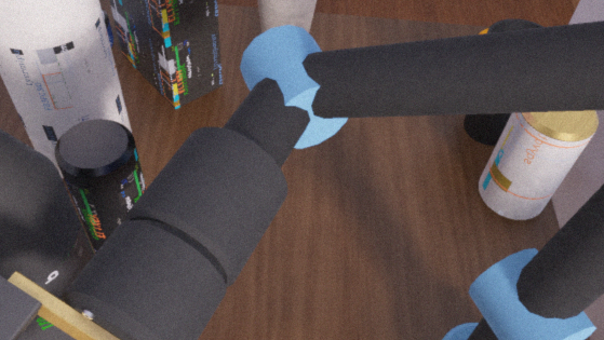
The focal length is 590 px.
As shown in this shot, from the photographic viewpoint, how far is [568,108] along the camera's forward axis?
268mm

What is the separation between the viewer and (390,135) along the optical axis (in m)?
0.615

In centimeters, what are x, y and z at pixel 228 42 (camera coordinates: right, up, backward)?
(-8.5, 14.8, -69.0)

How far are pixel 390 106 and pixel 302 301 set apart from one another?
0.233 meters

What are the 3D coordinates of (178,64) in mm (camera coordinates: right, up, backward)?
(-119, 103, -579)

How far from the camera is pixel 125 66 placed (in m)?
0.654

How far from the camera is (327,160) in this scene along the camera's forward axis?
23.17 inches

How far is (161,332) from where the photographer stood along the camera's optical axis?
0.246m

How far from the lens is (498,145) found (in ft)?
1.727

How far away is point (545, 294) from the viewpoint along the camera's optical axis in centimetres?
32.2

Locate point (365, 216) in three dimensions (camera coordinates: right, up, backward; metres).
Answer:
(0.060, -0.044, -0.549)

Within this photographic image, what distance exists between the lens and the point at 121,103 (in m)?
0.537

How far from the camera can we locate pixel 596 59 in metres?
0.247
